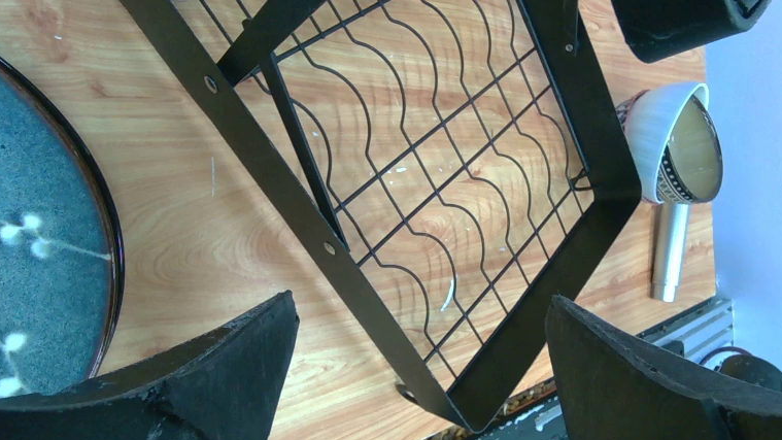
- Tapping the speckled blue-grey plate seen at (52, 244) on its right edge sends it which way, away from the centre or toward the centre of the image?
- away from the centre
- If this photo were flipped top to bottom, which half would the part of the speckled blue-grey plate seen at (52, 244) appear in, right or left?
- left
